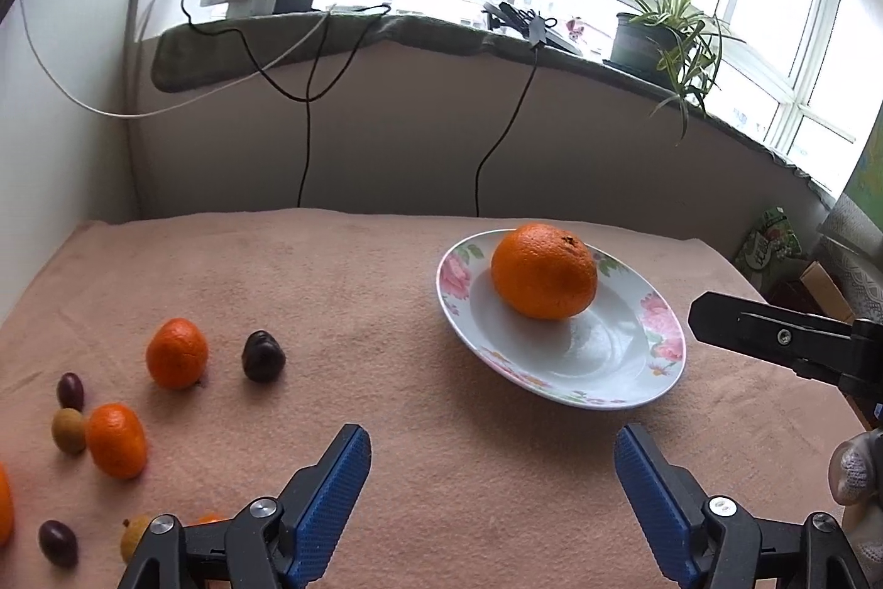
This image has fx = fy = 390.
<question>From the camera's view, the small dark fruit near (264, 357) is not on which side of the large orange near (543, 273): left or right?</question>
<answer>Right.</answer>
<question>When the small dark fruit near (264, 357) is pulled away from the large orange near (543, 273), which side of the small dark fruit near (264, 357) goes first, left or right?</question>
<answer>Left.</answer>
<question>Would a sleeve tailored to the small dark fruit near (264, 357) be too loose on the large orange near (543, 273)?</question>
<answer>No.</answer>
